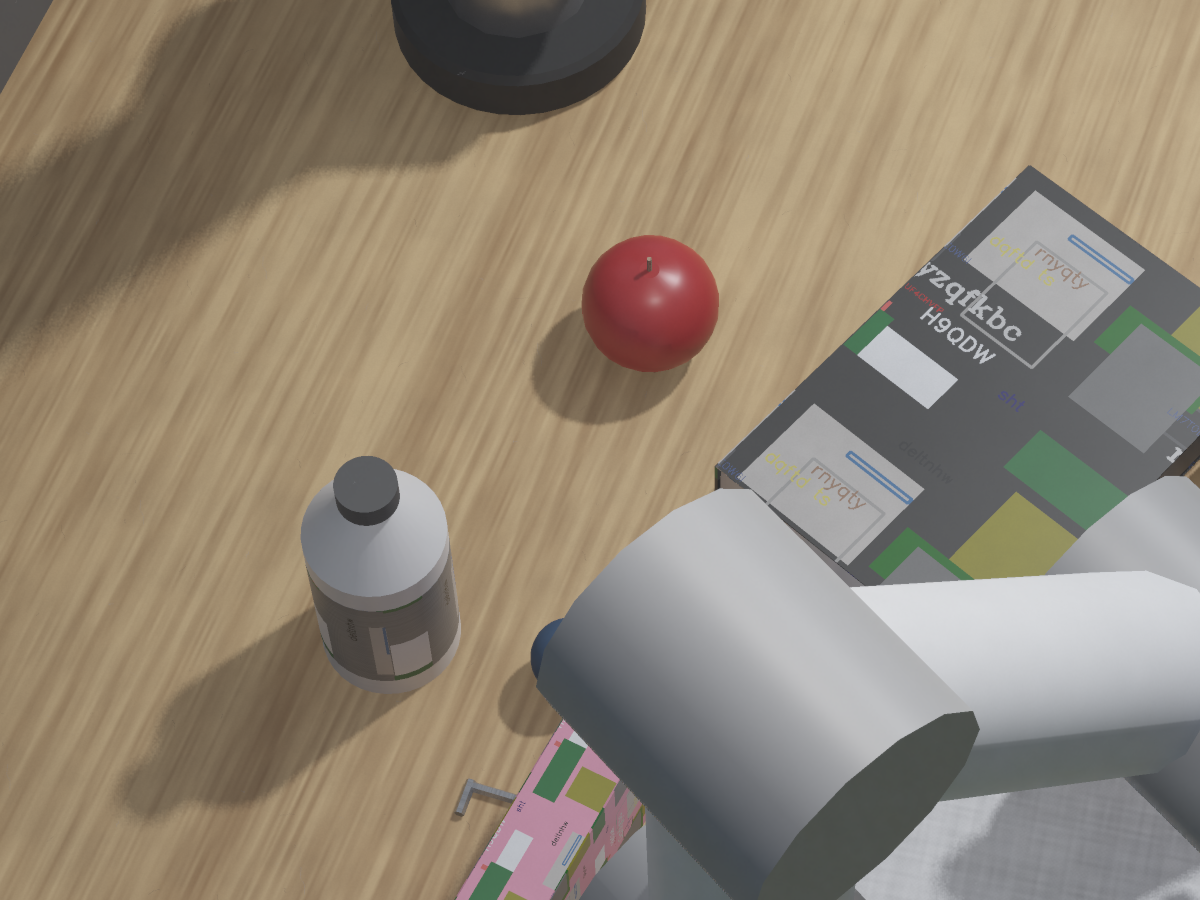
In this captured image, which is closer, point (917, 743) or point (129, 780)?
point (917, 743)

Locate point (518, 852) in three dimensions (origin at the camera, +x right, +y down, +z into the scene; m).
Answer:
(-0.037, 0.183, 1.548)

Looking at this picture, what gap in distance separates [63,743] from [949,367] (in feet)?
1.58

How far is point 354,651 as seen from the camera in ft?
5.43

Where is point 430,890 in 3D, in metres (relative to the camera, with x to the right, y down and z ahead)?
(-0.081, 0.212, 1.639)

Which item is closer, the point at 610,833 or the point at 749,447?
the point at 610,833

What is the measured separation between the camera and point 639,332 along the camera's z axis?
1.73 metres

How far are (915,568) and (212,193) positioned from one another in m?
0.45

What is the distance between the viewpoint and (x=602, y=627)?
45.79 inches

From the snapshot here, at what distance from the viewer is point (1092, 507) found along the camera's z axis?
1692 millimetres

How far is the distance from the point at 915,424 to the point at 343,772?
335 millimetres

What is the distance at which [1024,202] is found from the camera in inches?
70.14

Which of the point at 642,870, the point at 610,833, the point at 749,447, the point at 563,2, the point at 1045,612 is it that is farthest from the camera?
the point at 563,2

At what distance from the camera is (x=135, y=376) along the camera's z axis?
1785mm

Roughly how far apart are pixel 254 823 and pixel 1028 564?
15.73 inches

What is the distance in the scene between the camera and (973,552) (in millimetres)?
1682

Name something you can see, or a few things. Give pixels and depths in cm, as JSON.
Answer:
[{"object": "book", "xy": [988, 402], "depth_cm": 172.3}]

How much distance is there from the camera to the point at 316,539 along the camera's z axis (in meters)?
1.60
